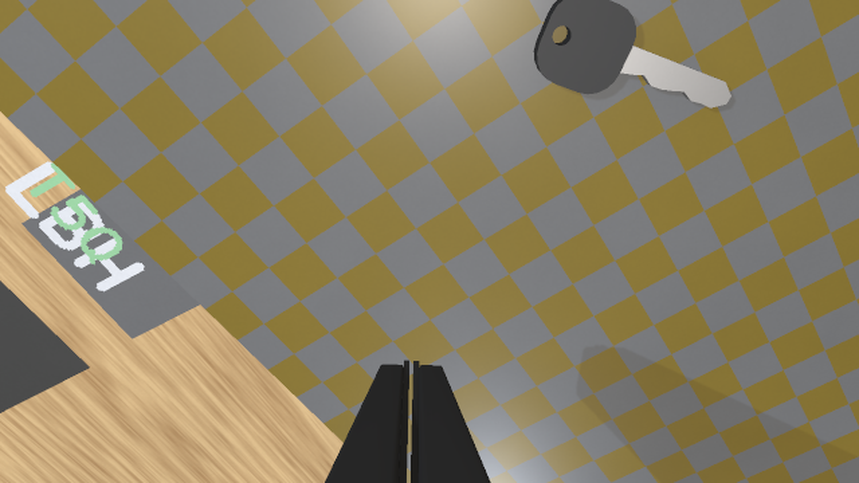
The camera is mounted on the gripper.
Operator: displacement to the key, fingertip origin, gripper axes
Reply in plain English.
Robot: Reaching the key means the fingers travel 0.043 m to the right, 0.048 m up and 0.053 m forward.
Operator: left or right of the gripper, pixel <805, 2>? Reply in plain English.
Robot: To center on pixel <805, 2>, the arm must translate right.
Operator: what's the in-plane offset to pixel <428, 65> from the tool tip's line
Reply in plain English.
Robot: For the TCP to aim directly at pixel <428, 65>, the required in-plane correction is 0.004 m to the right and 0.045 m up.
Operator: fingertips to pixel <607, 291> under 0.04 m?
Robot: No.
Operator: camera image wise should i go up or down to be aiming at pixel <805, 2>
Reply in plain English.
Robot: In my own camera frame, to point at pixel <805, 2> I have to go up.
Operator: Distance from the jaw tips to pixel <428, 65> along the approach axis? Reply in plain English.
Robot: Pixel <428, 65> lies ahead of the gripper tips, along the gripper axis, by 0.056 m.
